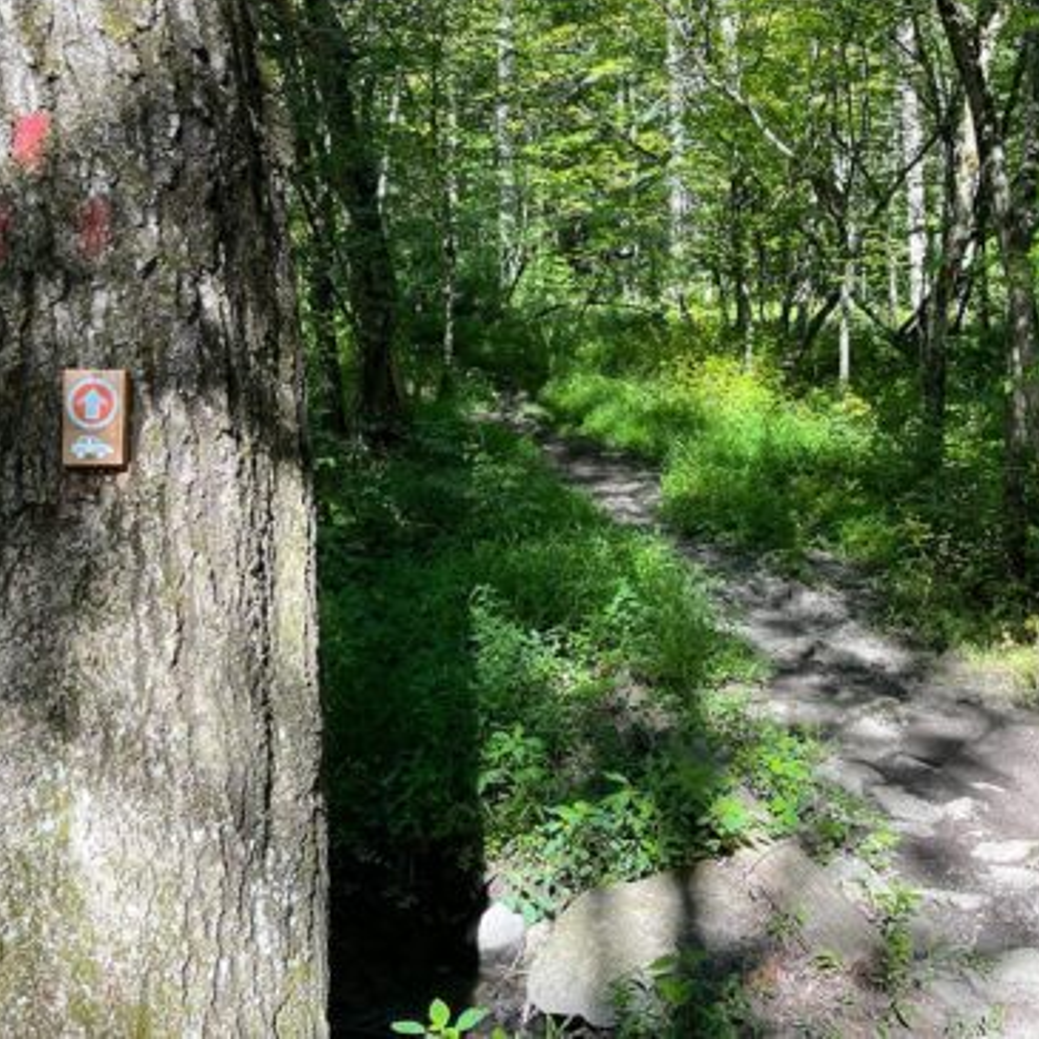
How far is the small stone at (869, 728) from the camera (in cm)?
496.1
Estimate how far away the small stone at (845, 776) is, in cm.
454.3
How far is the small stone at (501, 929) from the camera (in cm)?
397.3
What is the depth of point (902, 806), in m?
4.340
